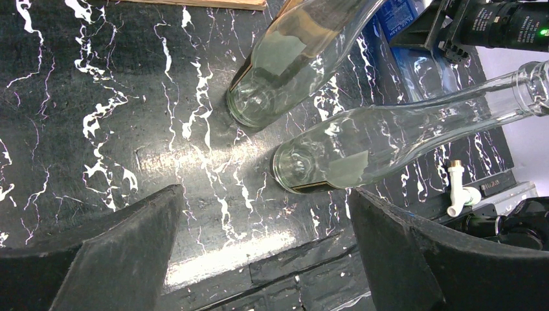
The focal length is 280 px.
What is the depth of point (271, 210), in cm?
38.7
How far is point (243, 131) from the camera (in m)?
0.391
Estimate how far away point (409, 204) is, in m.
0.500
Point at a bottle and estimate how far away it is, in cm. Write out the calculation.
Location: (300, 51)
Endpoints: (267, 29), (331, 76)
Span in the image = sqrt((331 - 267)^2 + (76 - 29)^2) = 79 px
True span ≈ 7.5 cm
Distance from the camera = focal length * true span / span in the image = 280 * 7.5 / 79 = 26.6 cm
